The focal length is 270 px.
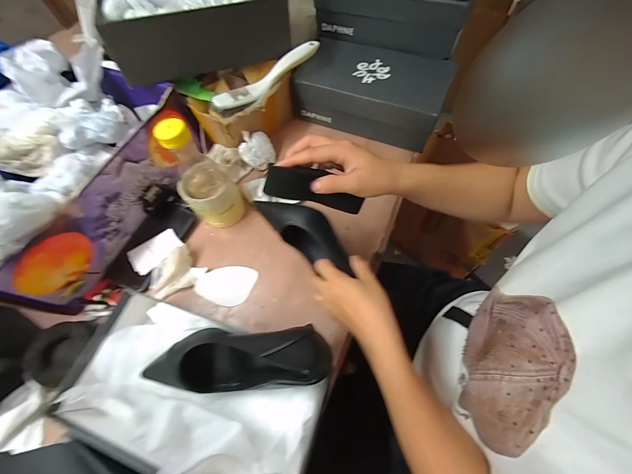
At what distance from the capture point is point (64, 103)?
444mm

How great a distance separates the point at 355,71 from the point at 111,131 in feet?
1.486

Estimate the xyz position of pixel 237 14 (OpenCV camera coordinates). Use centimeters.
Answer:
(-13.0, -36.7, 44.0)

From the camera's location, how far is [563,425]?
168 millimetres

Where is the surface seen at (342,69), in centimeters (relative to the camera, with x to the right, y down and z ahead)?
(5.4, -34.3, 54.6)

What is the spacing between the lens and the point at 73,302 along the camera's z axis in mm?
425

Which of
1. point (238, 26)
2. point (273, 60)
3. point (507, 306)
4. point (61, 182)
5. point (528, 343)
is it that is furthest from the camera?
point (273, 60)

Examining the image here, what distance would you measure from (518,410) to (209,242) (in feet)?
1.553

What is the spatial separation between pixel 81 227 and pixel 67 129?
0.147 m

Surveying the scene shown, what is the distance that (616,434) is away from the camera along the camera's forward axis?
0.148 meters

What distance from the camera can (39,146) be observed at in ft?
1.303

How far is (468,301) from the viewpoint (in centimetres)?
42.3

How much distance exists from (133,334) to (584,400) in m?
0.455

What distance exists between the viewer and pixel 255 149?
0.535 meters

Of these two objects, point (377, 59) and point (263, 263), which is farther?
point (377, 59)

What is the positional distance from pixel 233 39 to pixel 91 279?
0.476m

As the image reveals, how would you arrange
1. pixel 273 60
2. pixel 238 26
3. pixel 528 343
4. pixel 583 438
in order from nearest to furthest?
1. pixel 583 438
2. pixel 528 343
3. pixel 238 26
4. pixel 273 60

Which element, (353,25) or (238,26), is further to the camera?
(353,25)

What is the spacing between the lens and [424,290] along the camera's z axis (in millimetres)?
493

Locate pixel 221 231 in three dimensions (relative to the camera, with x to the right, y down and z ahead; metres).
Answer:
(-0.178, -0.011, 0.505)

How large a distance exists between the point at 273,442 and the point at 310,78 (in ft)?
1.930

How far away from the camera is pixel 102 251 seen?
444 millimetres

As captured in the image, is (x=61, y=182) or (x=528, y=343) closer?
(x=528, y=343)
